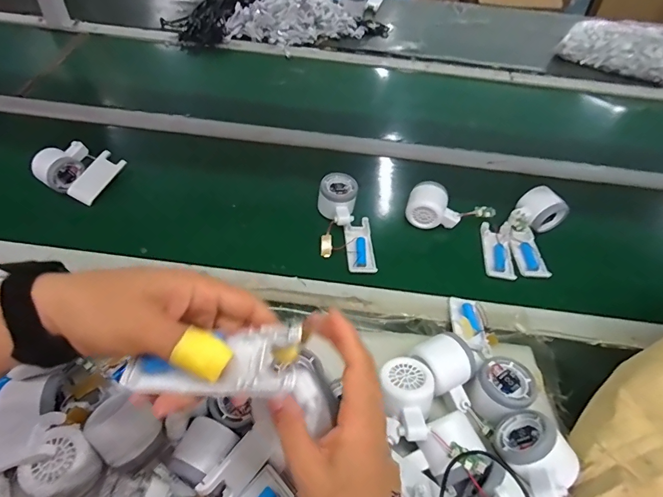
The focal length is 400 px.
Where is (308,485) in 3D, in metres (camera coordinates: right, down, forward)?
(-0.015, 0.151, 0.254)

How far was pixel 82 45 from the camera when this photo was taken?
88.3cm

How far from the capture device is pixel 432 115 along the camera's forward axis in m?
0.85

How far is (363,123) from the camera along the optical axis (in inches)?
33.22

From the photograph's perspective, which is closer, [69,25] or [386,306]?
[386,306]

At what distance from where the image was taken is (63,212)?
883 millimetres

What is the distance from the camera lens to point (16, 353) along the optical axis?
0.23m

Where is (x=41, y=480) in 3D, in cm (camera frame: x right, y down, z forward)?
(-25.3, 20.2, 33.0)

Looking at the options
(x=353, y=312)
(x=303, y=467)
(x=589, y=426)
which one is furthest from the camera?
(x=353, y=312)

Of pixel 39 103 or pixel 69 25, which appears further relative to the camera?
pixel 69 25

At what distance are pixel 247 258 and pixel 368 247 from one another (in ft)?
1.07

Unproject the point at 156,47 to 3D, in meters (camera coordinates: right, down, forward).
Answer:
(-0.422, -0.483, 0.932)

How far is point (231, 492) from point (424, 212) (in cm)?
45.2

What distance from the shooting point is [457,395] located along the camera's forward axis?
0.45 meters

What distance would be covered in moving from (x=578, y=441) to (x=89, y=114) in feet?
2.98

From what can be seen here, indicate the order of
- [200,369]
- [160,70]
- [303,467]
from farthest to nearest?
[160,70] > [303,467] > [200,369]

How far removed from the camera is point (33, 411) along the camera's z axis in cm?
35.2

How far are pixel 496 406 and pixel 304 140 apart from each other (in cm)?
55.0

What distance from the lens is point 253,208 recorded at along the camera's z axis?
80.9cm

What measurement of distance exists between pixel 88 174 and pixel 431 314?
22.35 inches

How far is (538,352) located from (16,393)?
23.44 inches

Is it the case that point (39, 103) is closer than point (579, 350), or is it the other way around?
point (579, 350)

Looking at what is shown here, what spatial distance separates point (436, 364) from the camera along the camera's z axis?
18.04 inches
